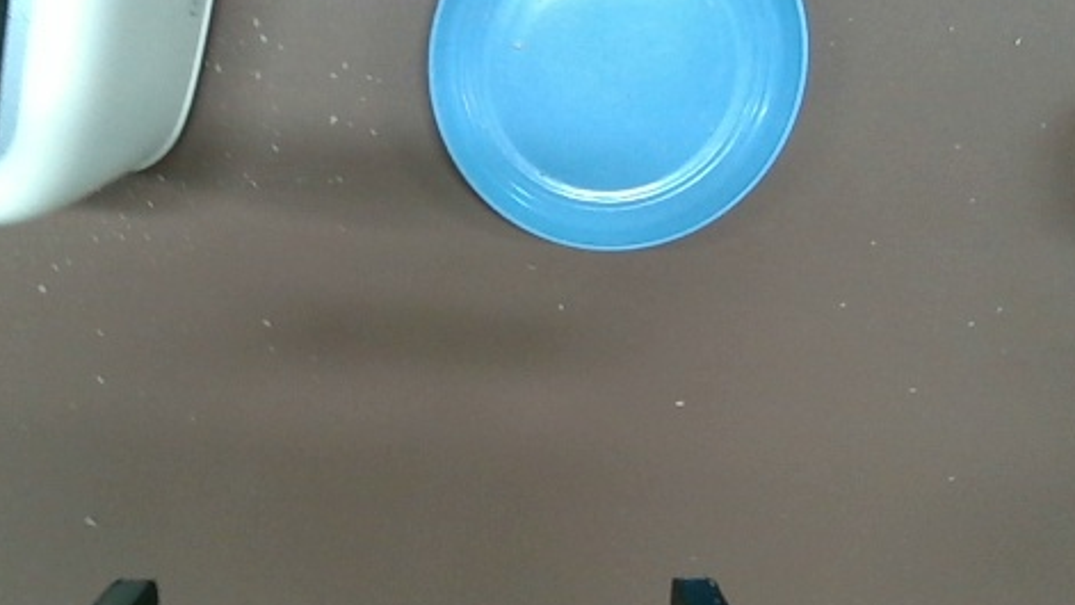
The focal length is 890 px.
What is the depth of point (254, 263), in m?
0.515
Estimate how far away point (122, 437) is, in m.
0.547
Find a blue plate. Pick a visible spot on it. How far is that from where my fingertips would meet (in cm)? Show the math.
Where the fingertips would meet: at (417, 599), depth ≈ 16.4 cm
Blue plate: at (619, 37), depth ≈ 47.6 cm
Ahead = object depth - fingertip depth = 47.6 - 16.4 = 31.2 cm
Right of the fingertips ≈ 8.9 cm
Down from the fingertips ≈ -18.5 cm
Total distance = sqrt(ahead^2 + right^2 + down^2) = sqrt(31.2^2 + 8.9^2 + (-18.5)^2) = 37.3 cm
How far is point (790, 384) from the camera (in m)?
0.549
